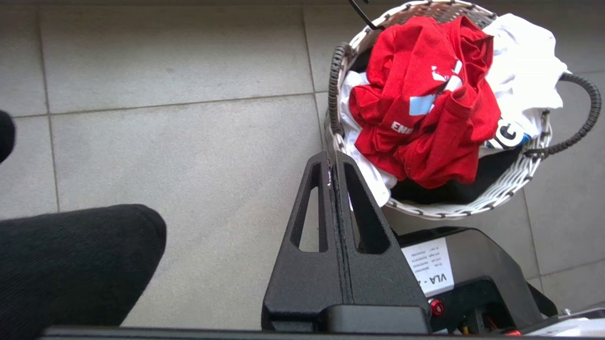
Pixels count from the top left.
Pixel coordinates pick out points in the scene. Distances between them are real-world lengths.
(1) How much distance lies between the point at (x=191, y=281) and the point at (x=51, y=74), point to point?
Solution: Close to 539 millimeters.
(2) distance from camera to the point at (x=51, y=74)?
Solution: I'd say 652 millimeters.
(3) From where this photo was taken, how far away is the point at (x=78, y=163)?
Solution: That's 657 millimeters.
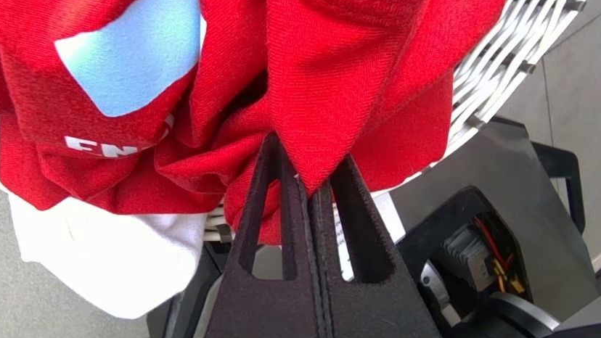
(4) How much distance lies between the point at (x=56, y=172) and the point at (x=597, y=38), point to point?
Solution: Close to 969 millimeters.
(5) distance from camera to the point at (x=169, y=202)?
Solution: I'd say 178 millimeters.
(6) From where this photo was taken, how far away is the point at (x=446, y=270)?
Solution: That's 628 millimeters.
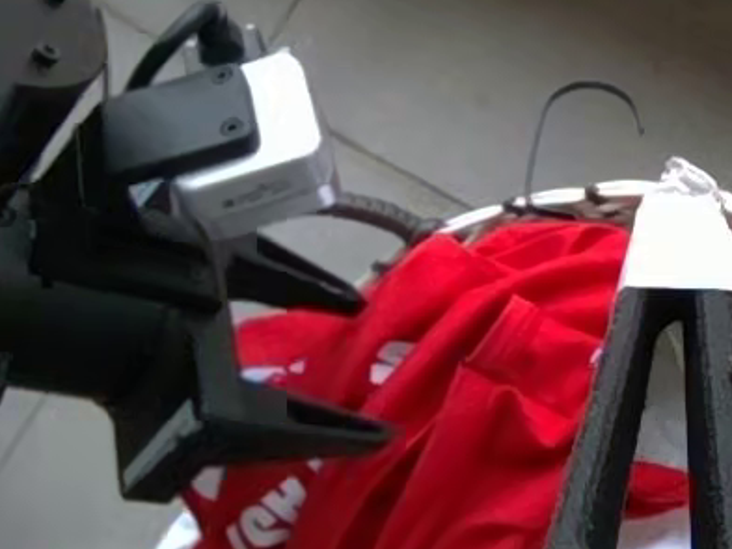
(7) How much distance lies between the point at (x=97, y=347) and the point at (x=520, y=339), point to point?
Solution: Close to 144 millimeters.
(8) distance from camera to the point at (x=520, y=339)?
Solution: I'd say 437 millimeters.
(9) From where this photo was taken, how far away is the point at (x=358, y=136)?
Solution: That's 1078 millimeters.
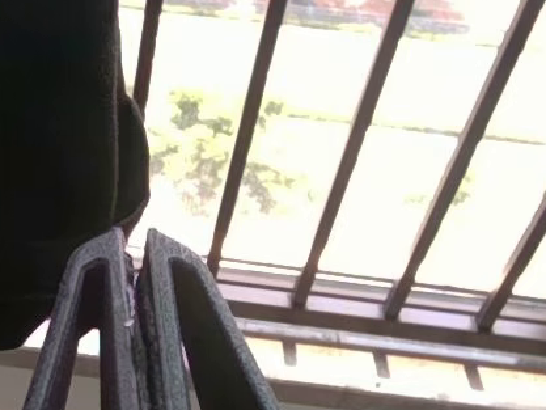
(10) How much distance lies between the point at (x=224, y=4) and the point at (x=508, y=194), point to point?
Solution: Close to 441 millimeters.
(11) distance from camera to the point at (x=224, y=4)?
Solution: I'd say 944 millimeters.
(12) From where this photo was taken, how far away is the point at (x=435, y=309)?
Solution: That's 1233 millimeters.
